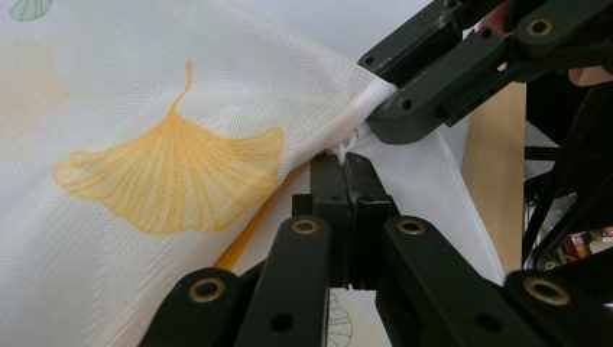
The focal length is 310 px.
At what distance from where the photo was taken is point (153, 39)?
14.4 centimetres

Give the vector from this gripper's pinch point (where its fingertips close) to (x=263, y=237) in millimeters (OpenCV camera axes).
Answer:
(-26, 23, 8)

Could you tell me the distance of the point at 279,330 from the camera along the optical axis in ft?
0.17

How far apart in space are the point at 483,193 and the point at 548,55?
0.14 meters

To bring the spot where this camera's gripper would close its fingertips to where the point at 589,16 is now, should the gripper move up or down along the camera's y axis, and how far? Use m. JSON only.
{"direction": "up", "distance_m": 0.044}

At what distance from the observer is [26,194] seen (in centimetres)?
10.1

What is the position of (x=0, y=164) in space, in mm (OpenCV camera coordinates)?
(-105, -3, 107)

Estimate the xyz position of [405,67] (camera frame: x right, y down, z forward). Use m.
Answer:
(0.033, -0.036, 0.106)

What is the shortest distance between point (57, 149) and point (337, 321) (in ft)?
0.42

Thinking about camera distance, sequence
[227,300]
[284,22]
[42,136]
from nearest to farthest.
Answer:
[227,300], [42,136], [284,22]

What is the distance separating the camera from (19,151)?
11.1 centimetres

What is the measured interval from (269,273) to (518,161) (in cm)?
24.8

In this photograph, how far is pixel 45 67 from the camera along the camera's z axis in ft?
0.41

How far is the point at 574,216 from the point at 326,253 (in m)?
1.35

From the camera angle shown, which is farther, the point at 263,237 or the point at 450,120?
the point at 263,237

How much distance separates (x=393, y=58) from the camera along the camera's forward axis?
0.339ft

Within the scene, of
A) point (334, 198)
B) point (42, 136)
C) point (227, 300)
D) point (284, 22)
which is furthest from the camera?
point (284, 22)

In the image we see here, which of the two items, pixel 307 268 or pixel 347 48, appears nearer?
pixel 307 268

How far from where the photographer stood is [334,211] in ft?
0.27

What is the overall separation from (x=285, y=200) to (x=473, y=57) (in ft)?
0.27

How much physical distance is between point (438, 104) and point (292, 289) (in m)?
0.07

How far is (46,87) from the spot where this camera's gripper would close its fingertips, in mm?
119

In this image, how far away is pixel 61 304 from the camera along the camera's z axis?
8.7 cm

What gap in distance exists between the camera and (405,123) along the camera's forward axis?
0.10 m

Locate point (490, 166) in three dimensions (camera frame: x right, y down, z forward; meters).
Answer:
(0.132, -0.005, 0.224)

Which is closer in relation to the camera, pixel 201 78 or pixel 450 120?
pixel 450 120

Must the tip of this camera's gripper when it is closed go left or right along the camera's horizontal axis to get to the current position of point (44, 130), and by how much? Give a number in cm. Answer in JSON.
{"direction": "left", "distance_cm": 10.8}
